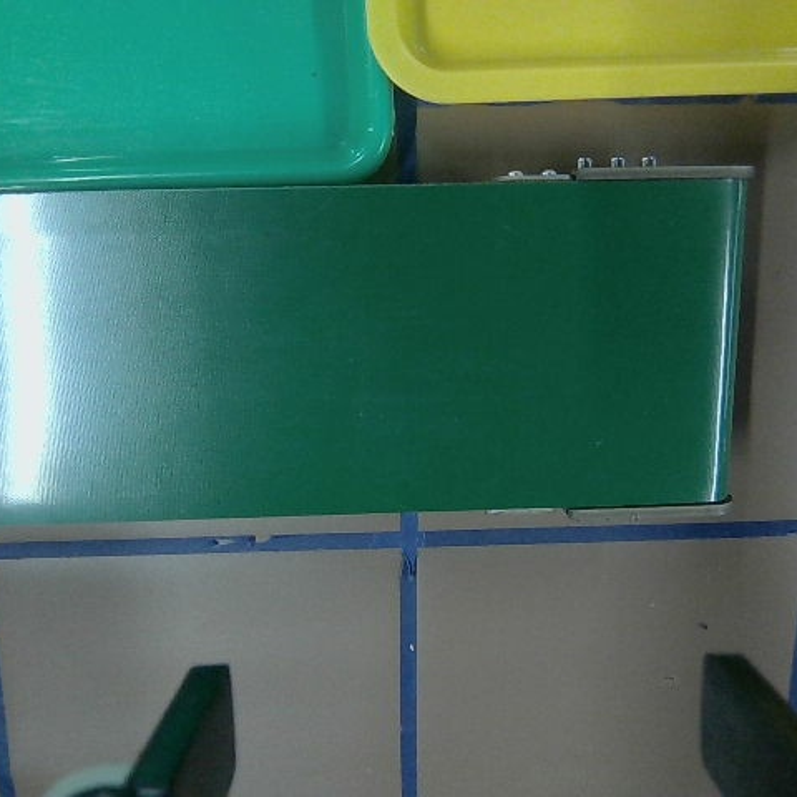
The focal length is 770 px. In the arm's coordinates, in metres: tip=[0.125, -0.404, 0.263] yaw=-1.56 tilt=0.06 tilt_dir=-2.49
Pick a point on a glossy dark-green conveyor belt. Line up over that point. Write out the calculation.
Glossy dark-green conveyor belt: pixel (233, 352)
Where the gripper would land: (417, 456)
Gap right in the picture ≈ -0.081 m
Gap up in the picture ≈ 0.050 m
Picture right, in the arm's axes = (cos(yaw), sin(yaw)) = (cos(-1.56), sin(-1.56)) = (0.011, -1.000)
Picture up, in the arm's axes = (-sin(yaw), cos(yaw)) = (1.000, 0.011)
Move = gap right × picture right + gap up × picture up = -0.081 × (0.011, -1.000) + 0.050 × (1.000, 0.011) = (0.049, 0.082) m
New position = tip + move = (0.125, -0.404) + (0.049, 0.082) = (0.174, -0.322) m
Distance to move = √(0.049² + 0.082²) = 0.096 m
Lined up before the move (within 0.02 m)? 0.096 ≥ 0.02, so no
